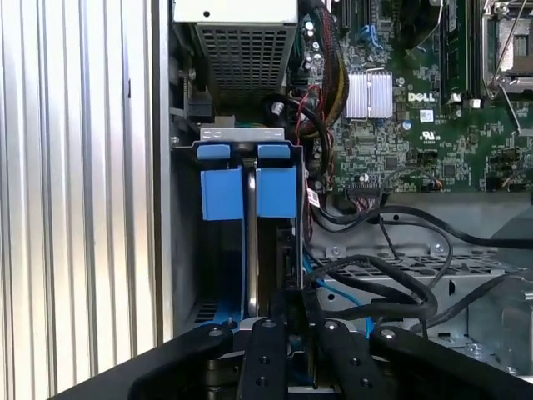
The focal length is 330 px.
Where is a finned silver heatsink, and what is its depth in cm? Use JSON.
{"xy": [368, 93], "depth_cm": 31.1}
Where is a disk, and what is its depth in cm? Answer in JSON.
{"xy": [272, 191], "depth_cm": 17.5}
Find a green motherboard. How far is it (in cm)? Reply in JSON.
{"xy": [433, 124], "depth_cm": 32.1}
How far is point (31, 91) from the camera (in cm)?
31.2
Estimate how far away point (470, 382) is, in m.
0.077
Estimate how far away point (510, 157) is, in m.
0.320
